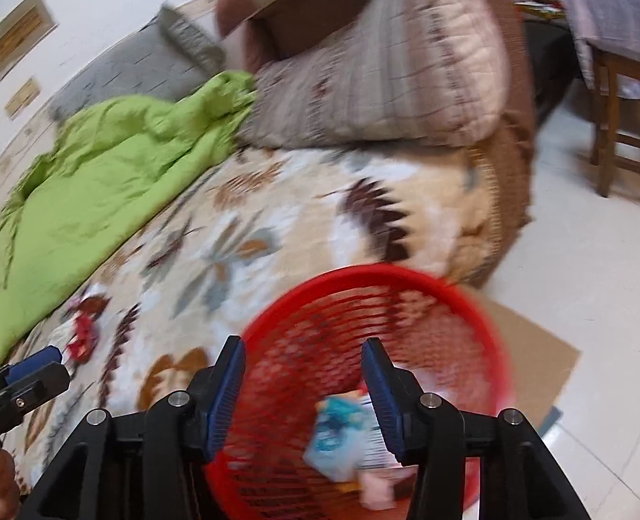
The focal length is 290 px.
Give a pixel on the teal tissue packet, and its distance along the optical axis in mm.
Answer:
(335, 433), 227 mm

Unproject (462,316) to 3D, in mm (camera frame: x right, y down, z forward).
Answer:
(90, 34, 164)

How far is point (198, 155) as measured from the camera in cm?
64.8

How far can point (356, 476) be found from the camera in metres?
0.194

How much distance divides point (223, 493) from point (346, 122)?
0.432 meters

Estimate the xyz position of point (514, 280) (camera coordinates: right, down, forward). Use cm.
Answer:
(49.2, 4.7, 61.4)

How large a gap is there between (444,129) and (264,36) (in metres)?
0.795

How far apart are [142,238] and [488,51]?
71.9cm

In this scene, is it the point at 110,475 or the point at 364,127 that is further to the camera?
the point at 364,127

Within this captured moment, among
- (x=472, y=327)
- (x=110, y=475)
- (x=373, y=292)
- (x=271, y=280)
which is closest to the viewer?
(x=110, y=475)

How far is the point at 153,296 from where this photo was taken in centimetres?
37.0

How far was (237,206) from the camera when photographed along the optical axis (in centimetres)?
44.3

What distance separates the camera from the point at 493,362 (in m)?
0.131

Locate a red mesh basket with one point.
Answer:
(487, 333)

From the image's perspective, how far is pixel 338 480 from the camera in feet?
0.642

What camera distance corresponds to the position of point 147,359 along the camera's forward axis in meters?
0.277

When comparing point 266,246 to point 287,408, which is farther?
point 266,246

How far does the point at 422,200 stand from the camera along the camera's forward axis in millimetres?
295

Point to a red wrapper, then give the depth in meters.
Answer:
[83, 341], 0.338 meters

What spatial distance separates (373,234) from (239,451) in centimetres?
23.1
